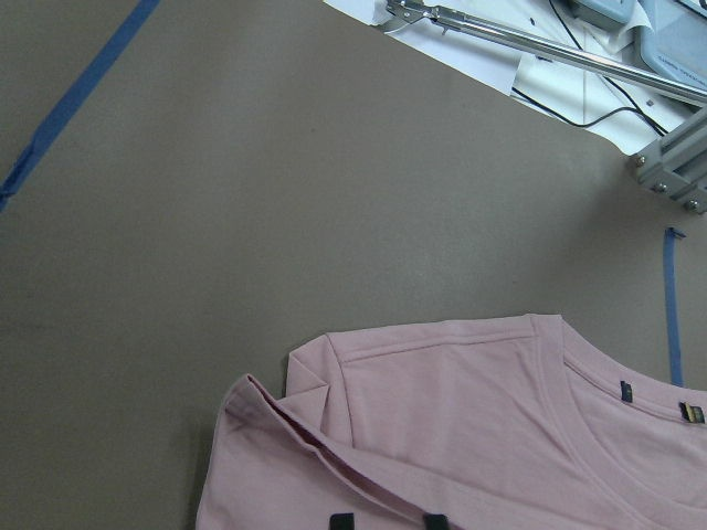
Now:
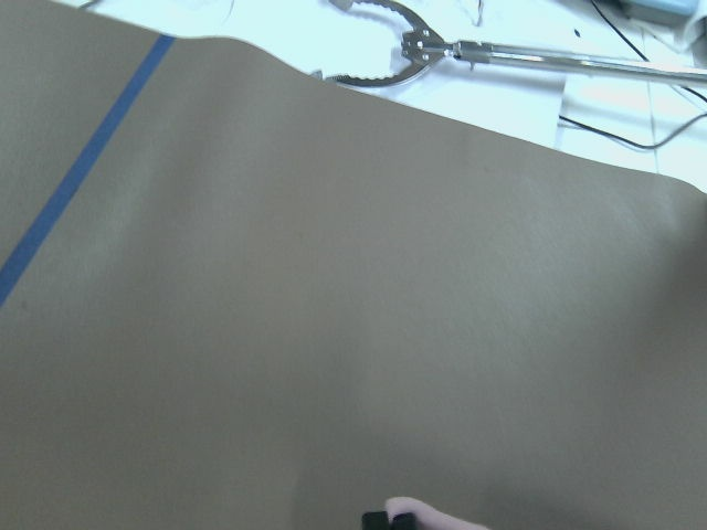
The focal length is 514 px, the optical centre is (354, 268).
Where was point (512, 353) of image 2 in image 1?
[473, 245]
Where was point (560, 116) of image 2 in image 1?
[513, 88]
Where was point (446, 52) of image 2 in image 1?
[425, 13]
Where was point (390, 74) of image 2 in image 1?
[374, 23]
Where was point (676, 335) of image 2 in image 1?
[593, 250]
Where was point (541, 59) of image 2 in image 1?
[503, 34]
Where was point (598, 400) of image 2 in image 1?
[533, 287]
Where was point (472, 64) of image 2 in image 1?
[445, 29]
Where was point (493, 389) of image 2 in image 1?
[458, 268]
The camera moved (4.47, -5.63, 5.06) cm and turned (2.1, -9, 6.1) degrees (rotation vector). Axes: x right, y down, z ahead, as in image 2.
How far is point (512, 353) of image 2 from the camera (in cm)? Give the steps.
Same point in image 1: (473, 245)
Lens distortion: small
Without the rotation = (473, 245) rotated by (-2.1, 9, -6.1) degrees = (559, 246)
Parallax in y = 246 - 353 = -107 px
Pixels from centre = 246 - 268 = -22 px
Depth = (focal length * move down - pixels from centre * move ahead) / parallax = (514 * (-5.63) - (-22) * 5.06) / (-107) = (-2893.82 - (-111.32)) / (-107) = -2782.5 / (-107) = 26.0 cm
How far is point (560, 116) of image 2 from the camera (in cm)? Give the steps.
Same point in image 1: (513, 88)
Lens distortion: small
Without the rotation = (513, 88) rotated by (-2.1, 9, -6.1) degrees = (583, 78)
Parallax in y = 78 - 116 = -38 px
Pixels from centre = 78 - 268 = -190 px
Depth = (focal length * move down - pixels from centre * move ahead) / parallax = (514 * (-5.63) - (-190) * 5.06) / (-38) = (-2893.82 - (-961.4)) / (-38) = -1932.42 / (-38) = 50.9 cm
